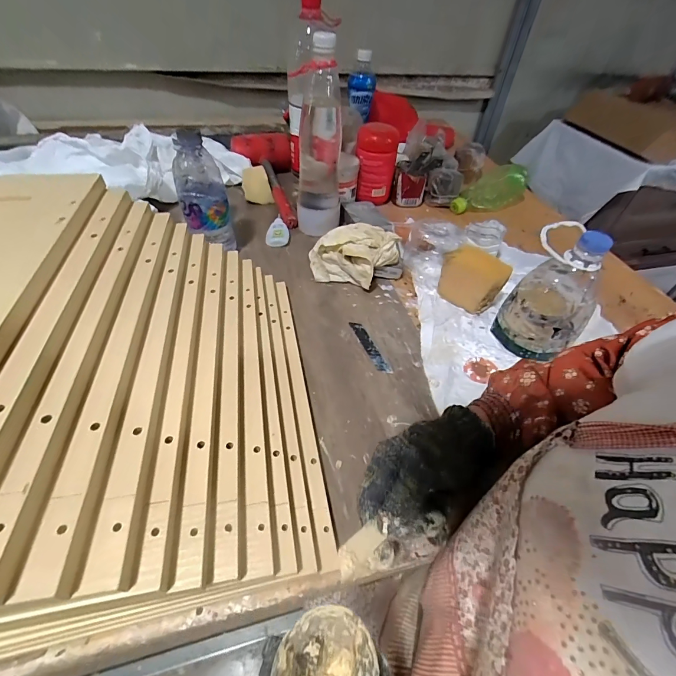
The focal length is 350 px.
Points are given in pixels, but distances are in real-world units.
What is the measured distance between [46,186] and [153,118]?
0.882 metres

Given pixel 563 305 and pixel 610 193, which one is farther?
pixel 610 193

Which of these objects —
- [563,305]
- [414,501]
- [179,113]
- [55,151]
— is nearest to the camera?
[414,501]

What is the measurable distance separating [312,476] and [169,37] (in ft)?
4.397

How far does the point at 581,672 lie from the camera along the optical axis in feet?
0.480

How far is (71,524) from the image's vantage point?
19.6 cm

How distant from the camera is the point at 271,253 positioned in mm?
613

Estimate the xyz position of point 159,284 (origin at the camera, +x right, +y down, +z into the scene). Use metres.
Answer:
(-0.185, -0.056, 0.358)

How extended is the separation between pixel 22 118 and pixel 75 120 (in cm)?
15.6

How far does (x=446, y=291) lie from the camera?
21.01 inches

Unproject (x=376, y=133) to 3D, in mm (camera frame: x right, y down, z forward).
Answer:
(72, -388, 654)

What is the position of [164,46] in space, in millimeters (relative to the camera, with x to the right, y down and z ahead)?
(-538, -904, 1074)

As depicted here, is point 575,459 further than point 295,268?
No

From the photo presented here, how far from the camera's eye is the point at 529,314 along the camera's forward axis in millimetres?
442

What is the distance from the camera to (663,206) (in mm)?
1050

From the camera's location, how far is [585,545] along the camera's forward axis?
17.2 cm

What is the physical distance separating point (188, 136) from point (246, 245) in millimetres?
192

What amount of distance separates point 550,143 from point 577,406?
3.668 feet

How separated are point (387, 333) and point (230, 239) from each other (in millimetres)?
308

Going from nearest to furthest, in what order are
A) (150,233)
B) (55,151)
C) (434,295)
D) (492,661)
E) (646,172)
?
(492,661)
(150,233)
(434,295)
(55,151)
(646,172)

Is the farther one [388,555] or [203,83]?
[203,83]

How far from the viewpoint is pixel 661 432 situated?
17.6 cm

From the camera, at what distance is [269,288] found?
50.2cm
